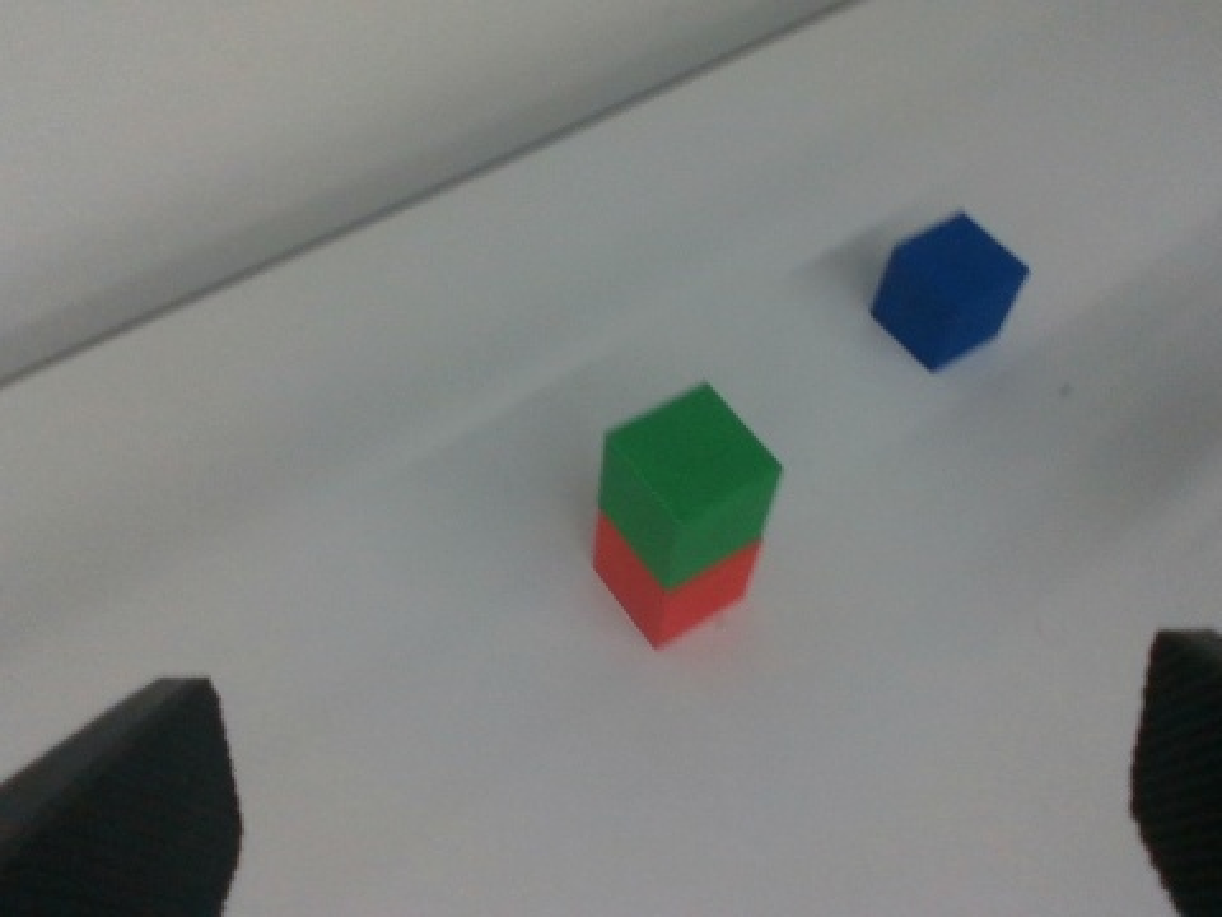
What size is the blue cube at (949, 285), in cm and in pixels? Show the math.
True size ≈ 6.8 cm
Edges: (900, 339), (992, 240)
Apparent size = √((992 − 900)² + (339 − 240)²) = 135 px
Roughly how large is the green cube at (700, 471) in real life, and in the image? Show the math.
True size ≈ 6.6 cm
Edges: (622, 533), (750, 432)
Apparent size = √((750 − 622)² + (533 − 432)²) = 163 px
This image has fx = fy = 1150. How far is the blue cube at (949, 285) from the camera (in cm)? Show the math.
Distance from the camera = focal length × true size ÷ apparent size = 1150 × 6.8 ÷ 135 = 57.9 cm
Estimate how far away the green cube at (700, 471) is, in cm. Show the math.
Distance from the camera = focal length × true size ÷ apparent size = 1150 × 6.6 ÷ 163 = 46.6 cm
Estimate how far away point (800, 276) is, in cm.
65.5
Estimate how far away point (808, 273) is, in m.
0.66
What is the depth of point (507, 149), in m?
0.76
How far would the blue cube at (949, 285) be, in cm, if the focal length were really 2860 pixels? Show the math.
Distance from the camera = focal length × true size ÷ apparent size = 2860 × 6.8 ÷ 135 = 144.1 cm
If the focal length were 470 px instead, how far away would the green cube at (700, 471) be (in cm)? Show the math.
Distance from the camera = focal length × true size ÷ apparent size = 470 × 6.6 ÷ 163 = 19.0 cm
